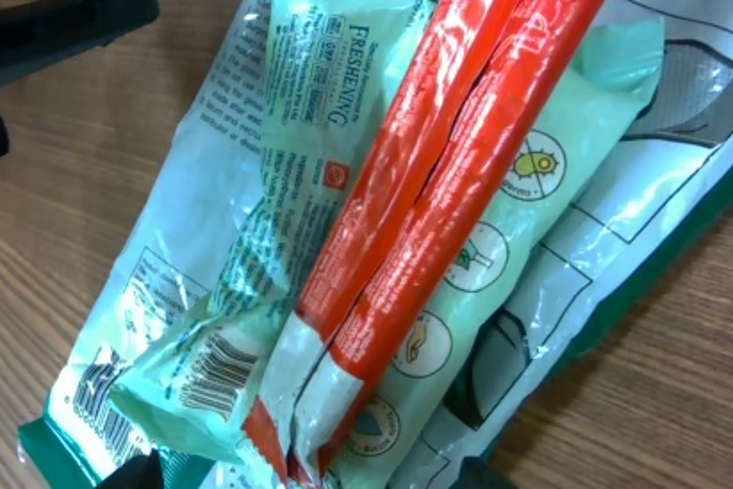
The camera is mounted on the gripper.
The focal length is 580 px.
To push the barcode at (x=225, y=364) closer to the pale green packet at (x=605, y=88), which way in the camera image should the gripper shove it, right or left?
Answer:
right
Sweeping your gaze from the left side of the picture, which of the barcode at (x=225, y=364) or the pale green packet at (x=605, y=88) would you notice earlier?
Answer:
the barcode
